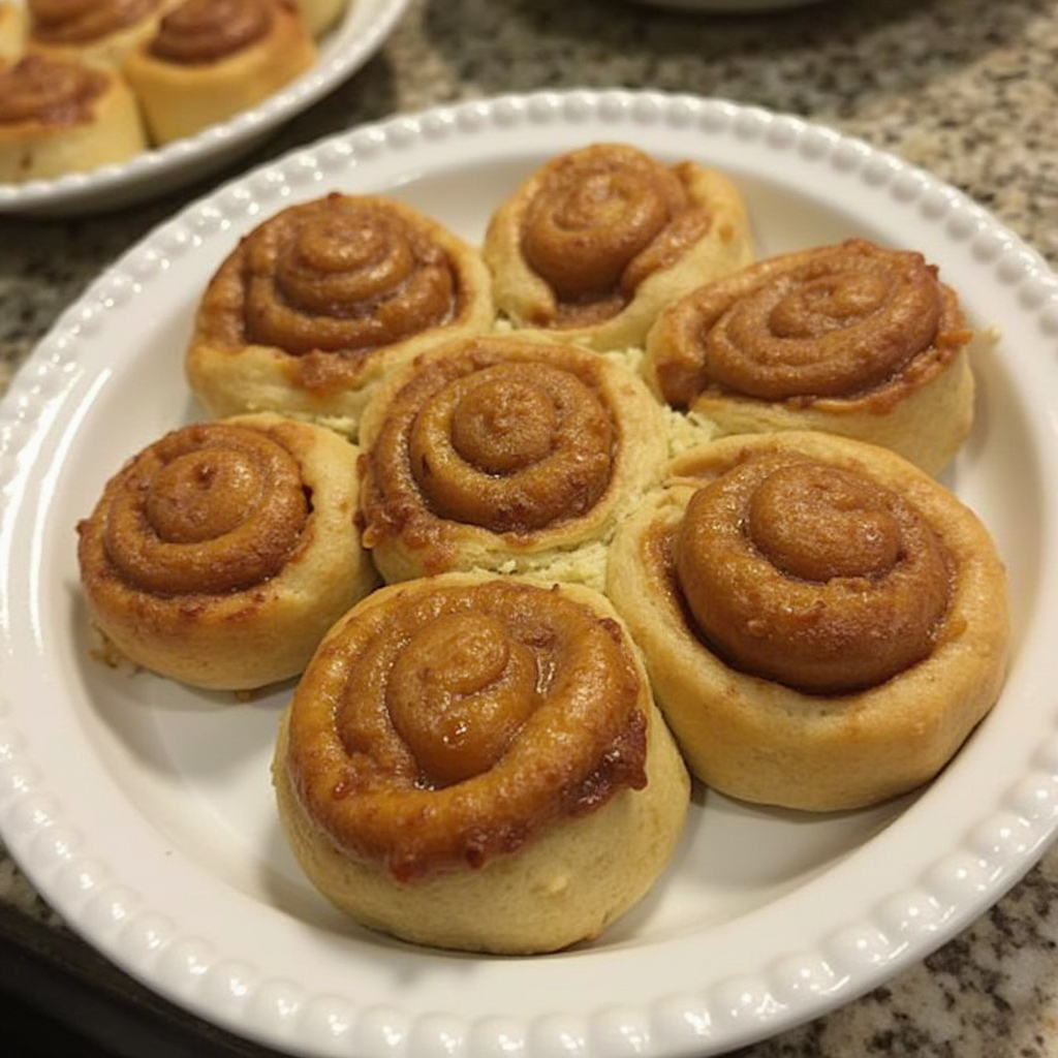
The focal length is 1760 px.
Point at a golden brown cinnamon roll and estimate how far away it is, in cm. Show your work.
Pixel: (479, 767)
Edge pixels: (285, 713), (682, 821)
Apparent span = √((682 - 285)² + (821 - 713)²) = 411 px
True span ≈ 8.0 cm
Depth = focal length · true span / apparent span = 1760 · 8.0 / 411 = 34.3 cm
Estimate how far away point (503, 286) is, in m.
0.450
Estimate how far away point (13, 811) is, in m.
0.360
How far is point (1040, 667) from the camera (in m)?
0.355
